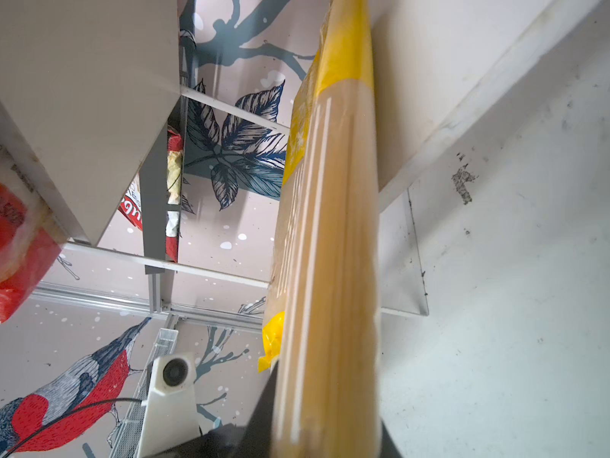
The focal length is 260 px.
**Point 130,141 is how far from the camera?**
0.222 m or so.

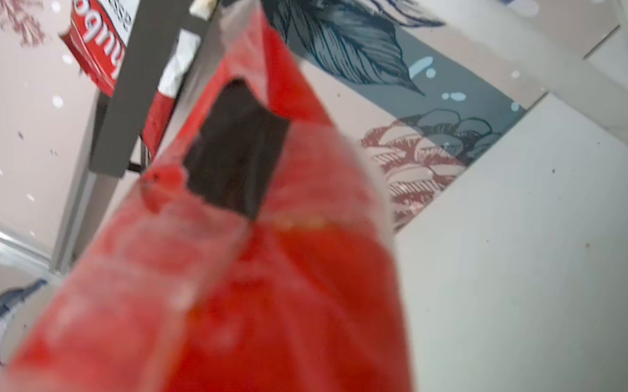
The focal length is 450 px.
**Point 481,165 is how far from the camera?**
0.533 m or so.

